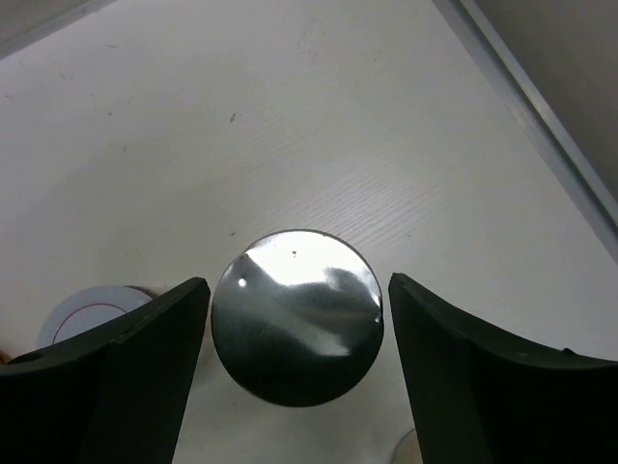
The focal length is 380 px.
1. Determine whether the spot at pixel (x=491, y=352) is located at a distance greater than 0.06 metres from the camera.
Yep.
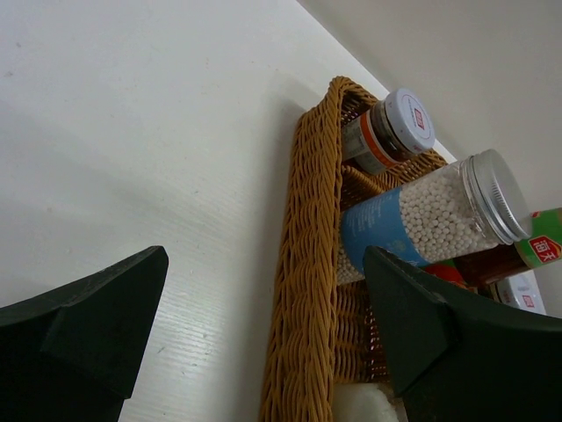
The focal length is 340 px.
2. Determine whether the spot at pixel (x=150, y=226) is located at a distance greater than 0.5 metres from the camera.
Nope.
